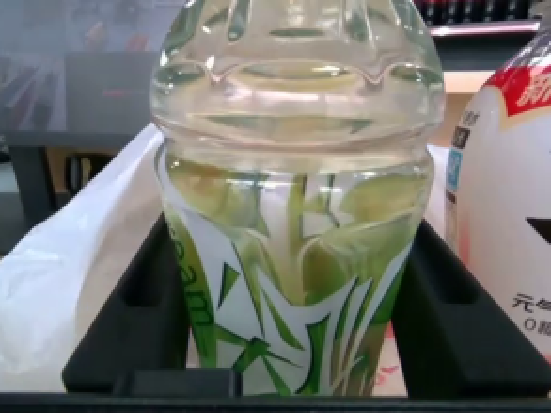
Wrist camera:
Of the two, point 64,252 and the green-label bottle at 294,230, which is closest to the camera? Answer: green-label bottle at 294,230
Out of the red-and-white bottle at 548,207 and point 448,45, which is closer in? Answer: red-and-white bottle at 548,207
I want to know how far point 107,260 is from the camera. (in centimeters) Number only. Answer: 14.0
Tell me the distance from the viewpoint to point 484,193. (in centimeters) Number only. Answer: 12.5
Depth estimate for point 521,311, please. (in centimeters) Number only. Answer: 12.6
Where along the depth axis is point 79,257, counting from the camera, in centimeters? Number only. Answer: 13.2
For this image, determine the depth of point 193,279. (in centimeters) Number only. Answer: 8.5
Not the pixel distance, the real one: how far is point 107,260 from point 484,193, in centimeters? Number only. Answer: 13.4
